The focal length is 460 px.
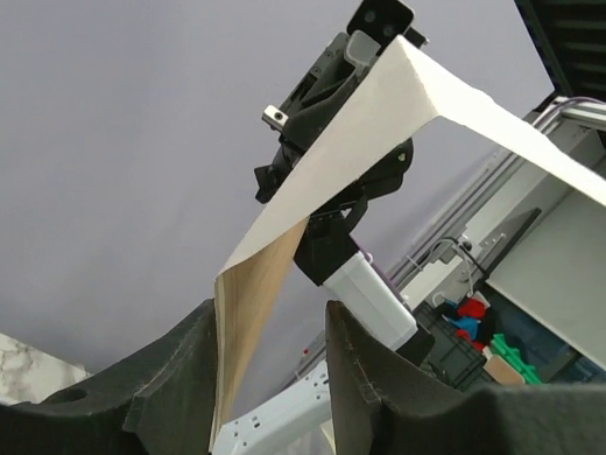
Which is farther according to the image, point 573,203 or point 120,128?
point 573,203

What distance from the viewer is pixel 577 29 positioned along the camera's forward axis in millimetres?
2553

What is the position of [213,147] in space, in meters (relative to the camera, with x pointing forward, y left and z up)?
(0.715, 0.139, 0.123)

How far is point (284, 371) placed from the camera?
95.4 centimetres

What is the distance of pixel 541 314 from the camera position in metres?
2.73

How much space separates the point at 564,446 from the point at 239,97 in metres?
0.71

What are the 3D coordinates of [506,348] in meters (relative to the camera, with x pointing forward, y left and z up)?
(2.401, -1.078, -0.640)

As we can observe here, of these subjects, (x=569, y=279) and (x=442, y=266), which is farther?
(x=569, y=279)

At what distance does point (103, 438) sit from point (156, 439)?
2.2 cm

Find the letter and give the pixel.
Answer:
[349,154]

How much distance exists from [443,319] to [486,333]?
0.25 metres

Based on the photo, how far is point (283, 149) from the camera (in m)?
0.34

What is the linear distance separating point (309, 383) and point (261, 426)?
8.1 centimetres

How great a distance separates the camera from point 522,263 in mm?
3011

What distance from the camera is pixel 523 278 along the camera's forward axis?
2.94m

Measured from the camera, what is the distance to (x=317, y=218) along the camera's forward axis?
0.42 m

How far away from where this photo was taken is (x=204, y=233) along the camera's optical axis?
77.1 centimetres

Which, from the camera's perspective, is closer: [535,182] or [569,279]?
[569,279]
